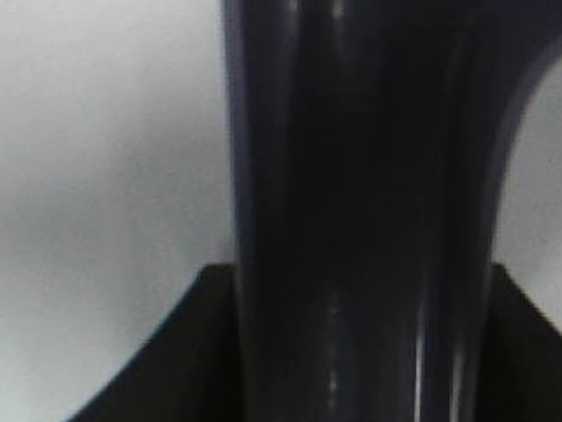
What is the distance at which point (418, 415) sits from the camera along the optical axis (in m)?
0.13

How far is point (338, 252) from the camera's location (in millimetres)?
117

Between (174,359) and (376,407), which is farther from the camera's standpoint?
(376,407)

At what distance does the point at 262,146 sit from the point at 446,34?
2.8 centimetres

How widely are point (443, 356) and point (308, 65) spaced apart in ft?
0.15

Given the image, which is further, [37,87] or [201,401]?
[37,87]

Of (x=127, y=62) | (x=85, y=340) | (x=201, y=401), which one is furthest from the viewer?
(x=85, y=340)

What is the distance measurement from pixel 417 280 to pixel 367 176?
0.055ft

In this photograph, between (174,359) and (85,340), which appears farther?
(85,340)

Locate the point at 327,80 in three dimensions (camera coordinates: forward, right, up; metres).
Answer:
(0.107, 0.006, 0.016)

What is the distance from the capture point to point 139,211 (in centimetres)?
12.4

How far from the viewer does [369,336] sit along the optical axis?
0.12m

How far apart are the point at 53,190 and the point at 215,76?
28 millimetres

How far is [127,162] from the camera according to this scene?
0.394ft

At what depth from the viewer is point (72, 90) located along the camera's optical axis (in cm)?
11.5

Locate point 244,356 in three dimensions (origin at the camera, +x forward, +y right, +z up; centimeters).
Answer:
(11.6, -0.4, -1.8)

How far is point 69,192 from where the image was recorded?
0.401ft

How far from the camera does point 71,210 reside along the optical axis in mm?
124

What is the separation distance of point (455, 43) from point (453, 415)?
0.05 m

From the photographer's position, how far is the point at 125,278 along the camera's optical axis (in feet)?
0.42

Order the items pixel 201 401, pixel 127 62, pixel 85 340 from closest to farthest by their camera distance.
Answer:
pixel 201 401, pixel 127 62, pixel 85 340

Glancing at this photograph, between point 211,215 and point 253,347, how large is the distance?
19 mm

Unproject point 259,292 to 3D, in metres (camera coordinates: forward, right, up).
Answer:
(0.119, -0.003, -0.011)
